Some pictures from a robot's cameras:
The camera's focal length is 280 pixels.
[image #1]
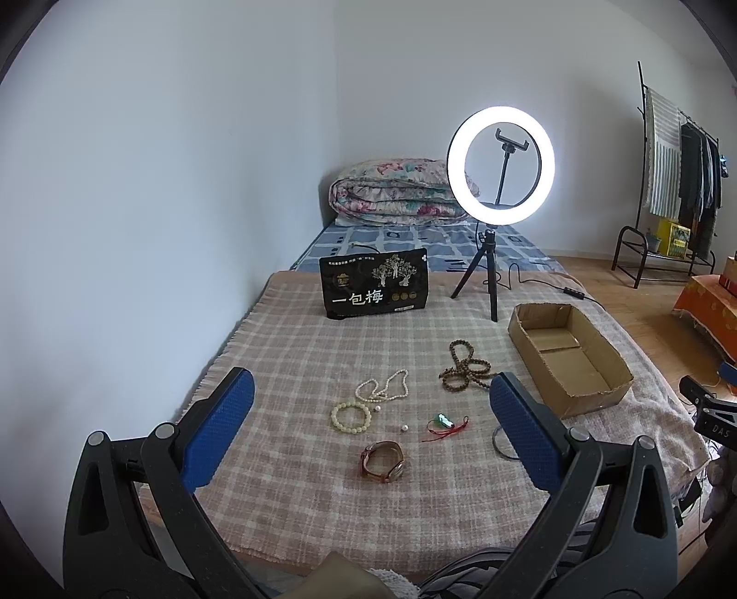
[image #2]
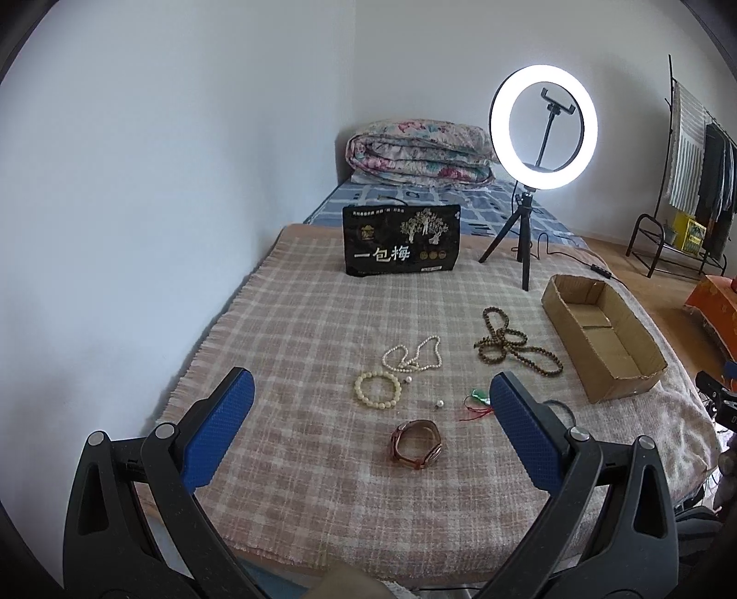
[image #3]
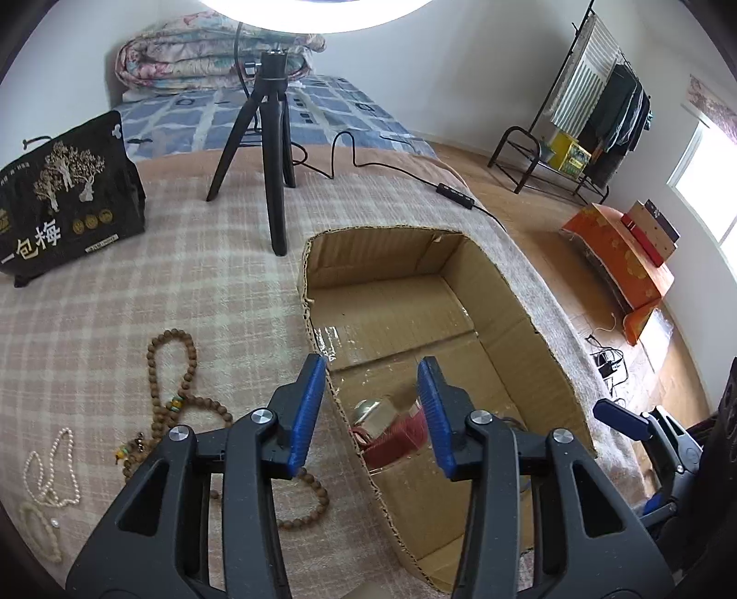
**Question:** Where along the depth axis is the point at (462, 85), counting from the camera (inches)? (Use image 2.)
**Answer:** 52.4 in

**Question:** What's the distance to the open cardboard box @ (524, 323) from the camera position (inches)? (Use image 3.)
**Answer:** 8.8 in

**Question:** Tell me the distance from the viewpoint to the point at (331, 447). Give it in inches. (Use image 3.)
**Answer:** 6.9 in

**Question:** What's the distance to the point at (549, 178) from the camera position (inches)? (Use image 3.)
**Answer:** 81.7 in

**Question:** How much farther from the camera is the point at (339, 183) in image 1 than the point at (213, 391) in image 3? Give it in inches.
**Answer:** 43.8 in

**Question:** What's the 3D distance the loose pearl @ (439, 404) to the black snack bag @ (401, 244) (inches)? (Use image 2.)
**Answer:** 13.0 in

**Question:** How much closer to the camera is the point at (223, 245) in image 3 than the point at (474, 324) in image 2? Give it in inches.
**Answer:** 7.5 in

